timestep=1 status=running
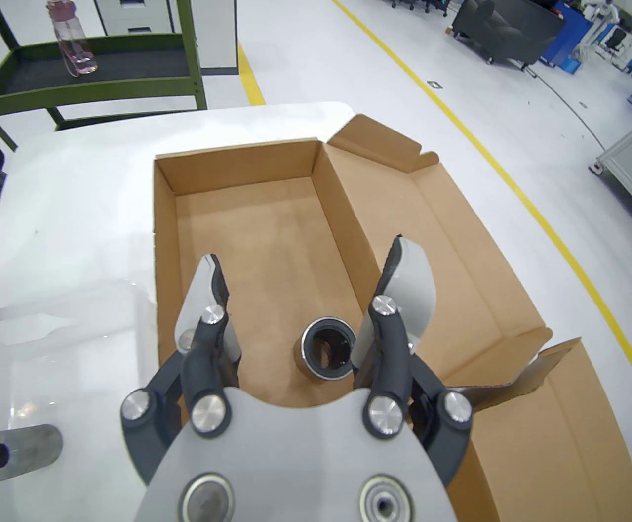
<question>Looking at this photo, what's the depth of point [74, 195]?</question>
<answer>31.6 cm.</answer>
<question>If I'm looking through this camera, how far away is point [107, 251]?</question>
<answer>28.8 cm.</answer>
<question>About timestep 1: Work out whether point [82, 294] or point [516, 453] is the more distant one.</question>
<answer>Point [82, 294].</answer>
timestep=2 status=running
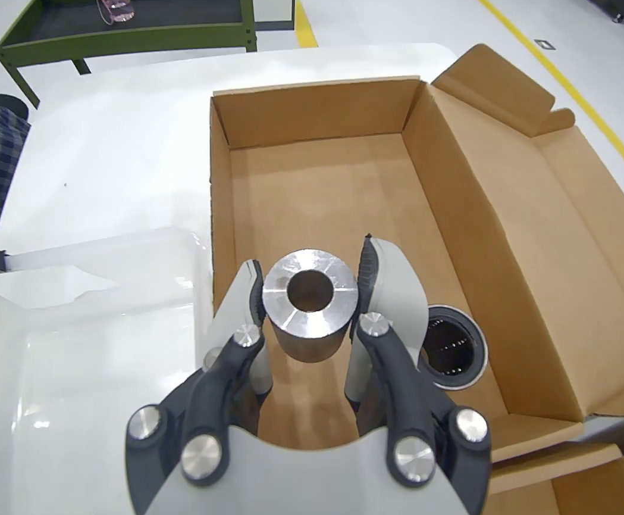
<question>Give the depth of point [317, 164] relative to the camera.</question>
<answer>31.4 cm.</answer>
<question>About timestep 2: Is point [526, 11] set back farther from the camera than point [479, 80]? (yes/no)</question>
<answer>Yes.</answer>
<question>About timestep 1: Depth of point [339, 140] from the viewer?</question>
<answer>32.5 cm.</answer>
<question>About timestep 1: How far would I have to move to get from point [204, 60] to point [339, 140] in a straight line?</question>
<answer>175.5 cm.</answer>
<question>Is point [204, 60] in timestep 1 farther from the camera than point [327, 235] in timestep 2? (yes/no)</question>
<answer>Yes.</answer>
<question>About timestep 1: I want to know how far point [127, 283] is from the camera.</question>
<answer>27.3 cm.</answer>
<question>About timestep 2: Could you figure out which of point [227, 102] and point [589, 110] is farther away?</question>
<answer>Point [589, 110].</answer>
